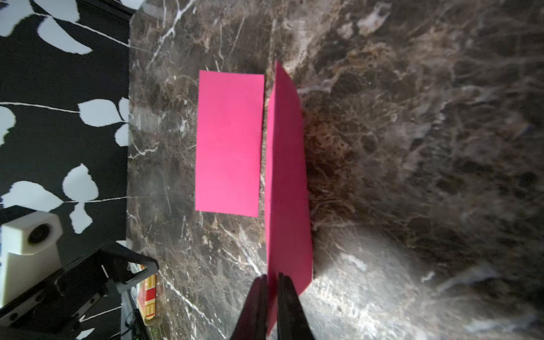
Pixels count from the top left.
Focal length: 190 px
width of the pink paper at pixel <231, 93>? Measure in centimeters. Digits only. 5.9
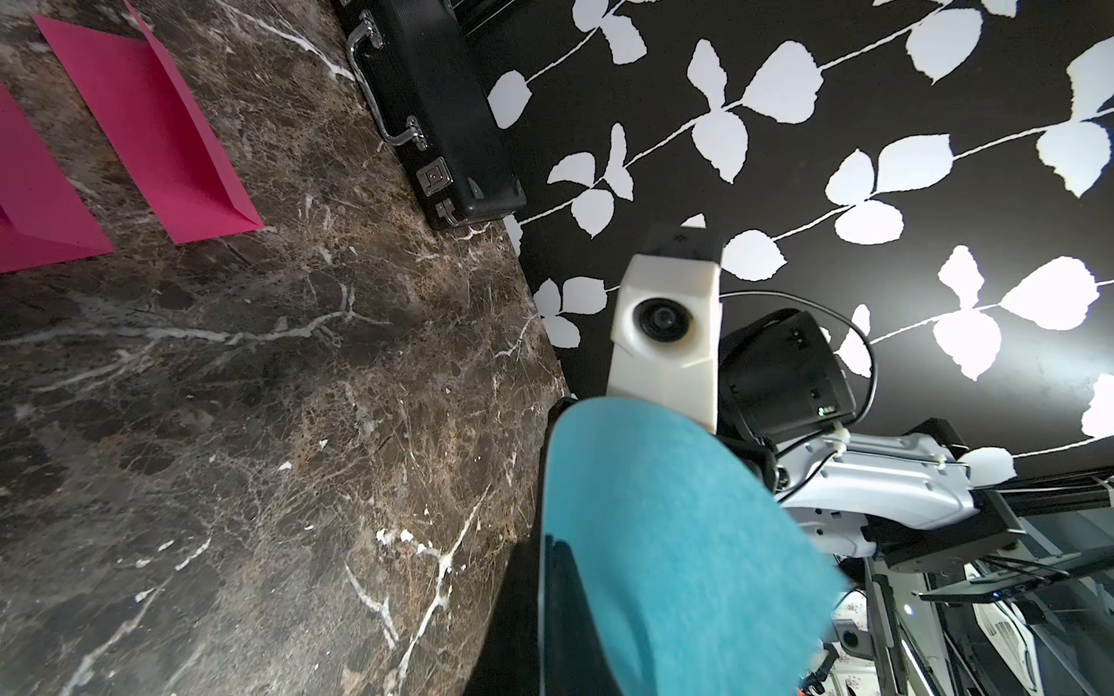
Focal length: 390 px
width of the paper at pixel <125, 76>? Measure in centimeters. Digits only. 5.6
